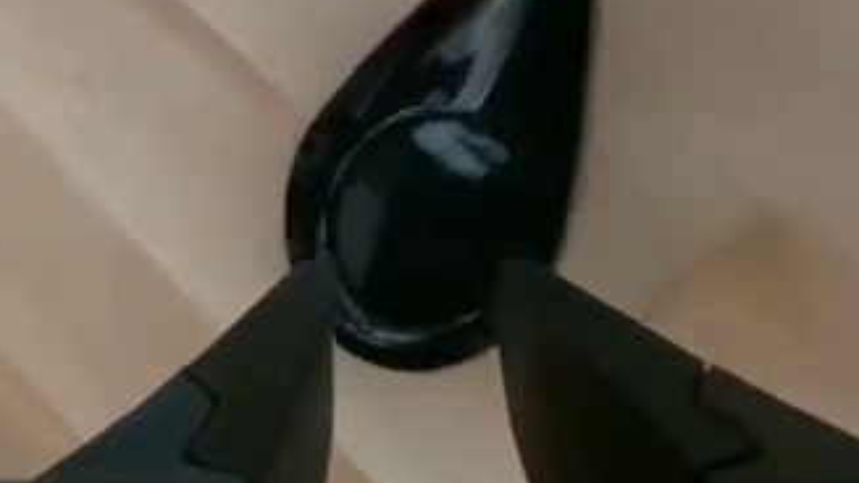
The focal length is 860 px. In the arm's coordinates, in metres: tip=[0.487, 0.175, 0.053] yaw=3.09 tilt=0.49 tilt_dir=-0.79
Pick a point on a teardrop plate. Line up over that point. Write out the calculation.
Teardrop plate: pixel (442, 166)
Spot straight below the gripper: (507, 250)
Error right in the image ≈ -0.012 m
Error up in the image ≈ 0.014 m
Image right, in the arm's axes = (cos(yaw), sin(yaw)) = (cos(3.09), sin(3.09)) = (-0.999, 0.052)
Image up, in the arm's axes = (-sin(yaw), cos(yaw)) = (-0.052, -0.999)
Move = error right × image right + error up × image up = -0.012 × (-0.999, 0.052) + 0.014 × (-0.052, -0.999) = (0.011, -0.015) m
Goal = tip + move = (0.487, 0.175) + (0.011, -0.015) = (0.498, 0.160) m
Length of the move = √(0.011² + (-0.015)²) = 0.019 m
Lined up before moving (within 0.02 m)? 0.019 < 0.02, so yes
